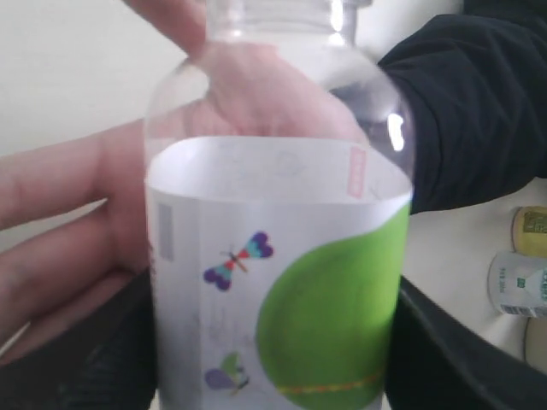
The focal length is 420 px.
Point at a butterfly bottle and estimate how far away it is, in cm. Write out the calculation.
Position in the image: (279, 132)
Edges: (146, 205), (408, 205)
Size in pixels = 408 - 146 = 262 px
Real size: about 5.4 cm
Distance = focal length * real size / size in pixels = 420 * 5.4 / 262 = 8.7 cm
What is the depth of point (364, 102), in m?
0.086
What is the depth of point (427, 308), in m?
0.093
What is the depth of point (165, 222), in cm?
8.2
